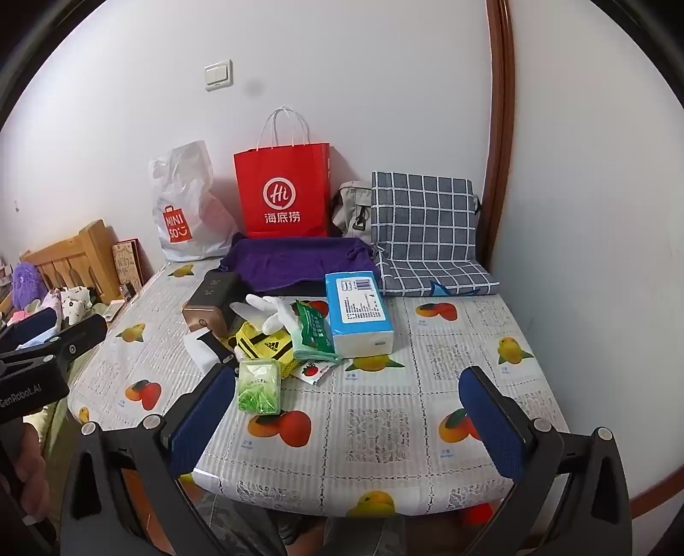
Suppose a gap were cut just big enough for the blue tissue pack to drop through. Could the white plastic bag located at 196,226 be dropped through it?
no
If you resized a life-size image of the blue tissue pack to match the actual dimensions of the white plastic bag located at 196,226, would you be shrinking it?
no
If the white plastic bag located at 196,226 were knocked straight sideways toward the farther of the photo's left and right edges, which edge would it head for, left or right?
right
